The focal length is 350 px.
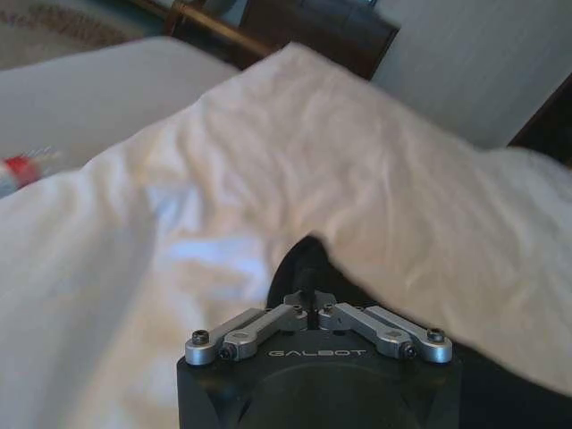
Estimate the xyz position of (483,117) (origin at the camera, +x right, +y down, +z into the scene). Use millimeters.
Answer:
(1858, -975, 3344)

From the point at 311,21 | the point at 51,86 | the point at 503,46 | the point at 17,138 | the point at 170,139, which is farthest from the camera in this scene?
the point at 503,46

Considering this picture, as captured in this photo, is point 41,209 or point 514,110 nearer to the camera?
point 41,209

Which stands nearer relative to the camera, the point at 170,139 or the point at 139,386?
the point at 139,386

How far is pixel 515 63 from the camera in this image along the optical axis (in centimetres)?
308.1

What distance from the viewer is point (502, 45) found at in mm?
3023

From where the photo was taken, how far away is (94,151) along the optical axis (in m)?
0.68

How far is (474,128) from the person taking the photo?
3.41m

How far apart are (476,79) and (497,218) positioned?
2.90 metres

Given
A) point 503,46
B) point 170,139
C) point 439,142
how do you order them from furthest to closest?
point 503,46 → point 439,142 → point 170,139

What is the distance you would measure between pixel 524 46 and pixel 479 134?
2.598ft

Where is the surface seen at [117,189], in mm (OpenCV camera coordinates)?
(-172, -30, 354)

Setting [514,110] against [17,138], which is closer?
[17,138]

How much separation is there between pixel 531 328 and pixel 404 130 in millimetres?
747

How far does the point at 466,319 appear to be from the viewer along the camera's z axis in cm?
50.0

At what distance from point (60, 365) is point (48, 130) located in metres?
0.59

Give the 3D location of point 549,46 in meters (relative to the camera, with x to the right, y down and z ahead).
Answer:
(2.219, -1.471, 2.985)

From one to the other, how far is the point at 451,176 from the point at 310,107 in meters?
0.43

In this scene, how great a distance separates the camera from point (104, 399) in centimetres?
23.2

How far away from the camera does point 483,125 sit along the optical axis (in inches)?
133.18

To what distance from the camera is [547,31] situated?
9.617ft

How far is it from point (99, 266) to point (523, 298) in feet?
2.17

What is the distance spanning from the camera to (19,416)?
0.660 feet
